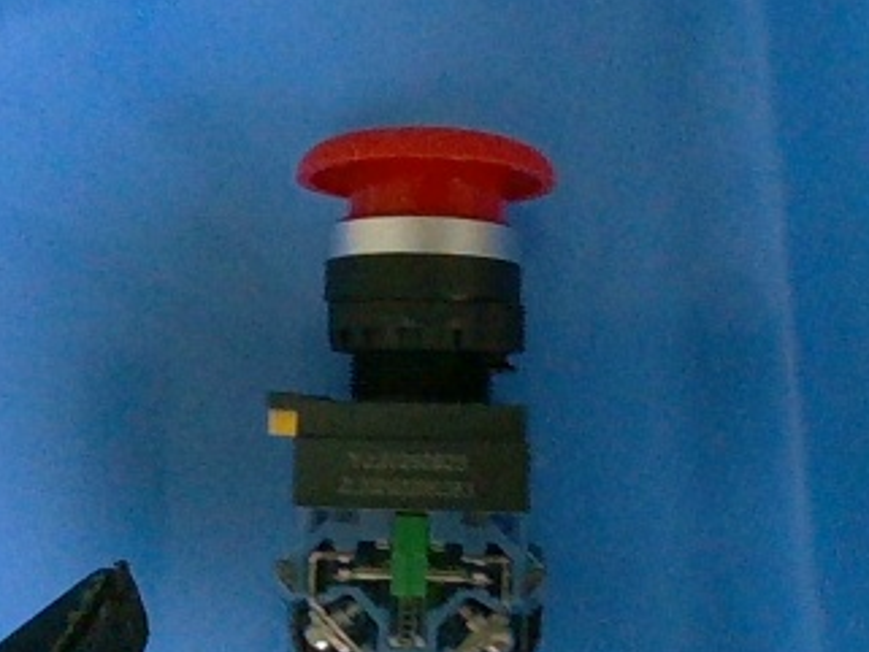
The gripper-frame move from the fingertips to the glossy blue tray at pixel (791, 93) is 0.045 m right, 0.017 m up and 0.097 m forward.
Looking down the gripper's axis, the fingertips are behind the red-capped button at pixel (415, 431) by 0.044 m.
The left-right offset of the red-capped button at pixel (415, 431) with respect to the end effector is 0.015 m left.
